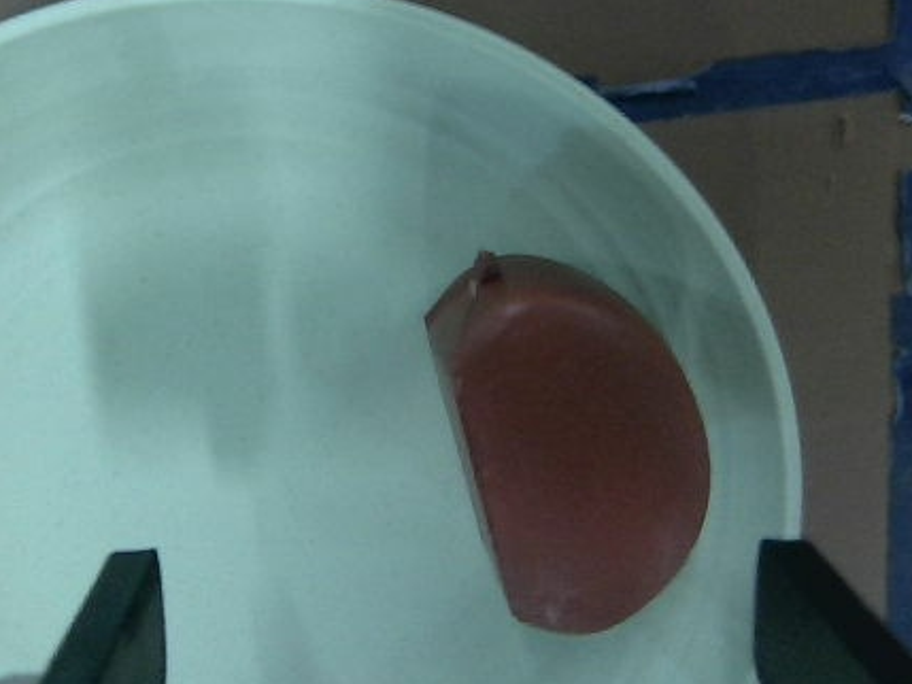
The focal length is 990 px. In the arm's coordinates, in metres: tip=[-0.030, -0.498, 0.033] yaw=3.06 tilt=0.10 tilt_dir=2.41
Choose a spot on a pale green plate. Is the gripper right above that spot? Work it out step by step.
Pale green plate: at (83, 296)
Where the gripper would land: (424, 478)
Gap right in the picture ≈ -0.063 m
Gap up in the picture ≈ 0.040 m
Picture right, in the arm's axes = (cos(yaw), sin(yaw)) = (cos(3.06), sin(3.06)) = (-0.997, 0.082)
Picture up, in the arm's axes = (-sin(yaw), cos(yaw)) = (-0.082, -0.997)
Move = gap right * picture right + gap up * picture up = -0.063 * (-0.997, 0.082) + 0.040 * (-0.082, -0.997) = (0.060, -0.045) m
Goal = tip + move = (-0.030, -0.498) + (0.060, -0.045) = (0.030, -0.543) m
Distance to move = sqrt(0.060^2 + (-0.045)^2) = 0.075 m
Lined up (within 0.02 m)? 0.075 >= 0.02, so no
